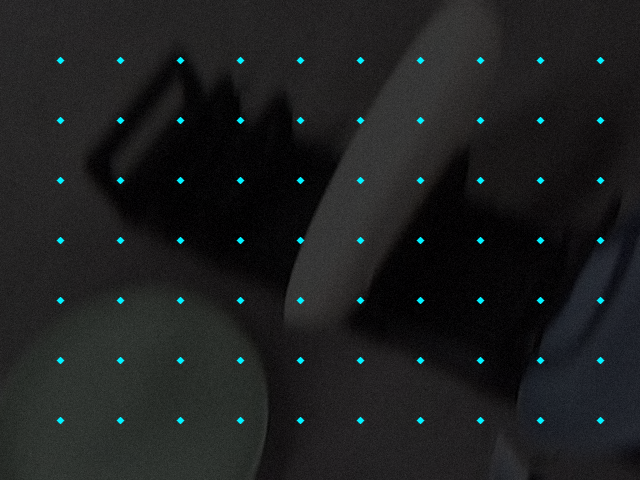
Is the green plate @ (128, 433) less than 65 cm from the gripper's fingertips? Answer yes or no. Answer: Yes.
